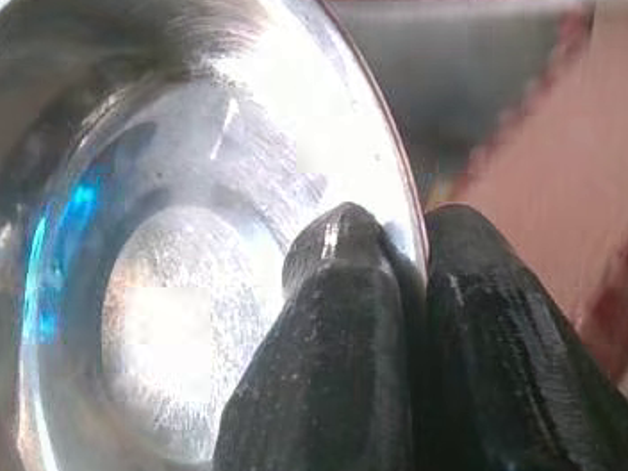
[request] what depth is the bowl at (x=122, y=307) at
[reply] Maybe 17.0 centimetres.
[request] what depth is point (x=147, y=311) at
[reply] Maybe 16.5 centimetres.
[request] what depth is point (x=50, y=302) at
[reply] Maybe 18.1 centimetres.
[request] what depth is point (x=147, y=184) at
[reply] Maybe 16.3 centimetres.
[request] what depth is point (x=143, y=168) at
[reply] Maybe 16.3 centimetres.
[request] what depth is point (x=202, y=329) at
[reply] Maybe 15.2 centimetres.
